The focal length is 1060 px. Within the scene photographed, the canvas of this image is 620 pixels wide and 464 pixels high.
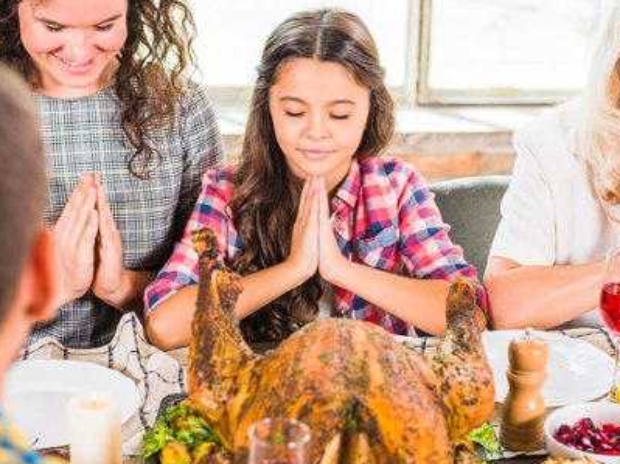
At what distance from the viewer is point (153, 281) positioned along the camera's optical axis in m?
2.33

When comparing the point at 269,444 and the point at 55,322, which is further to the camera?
the point at 55,322

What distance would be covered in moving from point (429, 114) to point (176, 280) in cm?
204

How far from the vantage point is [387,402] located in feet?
4.36

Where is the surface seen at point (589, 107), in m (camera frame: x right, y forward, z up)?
(0.66, 2.49, 0.29)

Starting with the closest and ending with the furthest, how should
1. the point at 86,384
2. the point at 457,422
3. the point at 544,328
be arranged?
the point at 457,422
the point at 86,384
the point at 544,328

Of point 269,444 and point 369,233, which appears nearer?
point 269,444

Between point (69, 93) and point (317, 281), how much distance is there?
0.72 metres

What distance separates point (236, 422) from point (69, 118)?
122 cm

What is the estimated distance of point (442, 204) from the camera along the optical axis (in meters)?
2.86

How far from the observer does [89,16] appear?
7.28 ft

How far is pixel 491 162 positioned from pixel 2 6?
2103mm

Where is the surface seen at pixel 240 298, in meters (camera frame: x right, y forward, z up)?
(-0.14, 2.18, -0.14)

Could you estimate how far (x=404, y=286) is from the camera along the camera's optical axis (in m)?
2.22

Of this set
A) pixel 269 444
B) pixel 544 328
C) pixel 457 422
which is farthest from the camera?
pixel 544 328

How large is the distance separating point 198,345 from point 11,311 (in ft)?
2.56

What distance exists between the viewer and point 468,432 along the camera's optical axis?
1.55 metres

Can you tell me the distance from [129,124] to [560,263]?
1.07m

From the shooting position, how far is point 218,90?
4.03m

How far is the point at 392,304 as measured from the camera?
2216 mm

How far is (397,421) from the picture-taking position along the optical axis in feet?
4.33

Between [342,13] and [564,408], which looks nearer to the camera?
[564,408]

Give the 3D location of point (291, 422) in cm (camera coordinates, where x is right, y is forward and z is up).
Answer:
(-2, 125, -22)
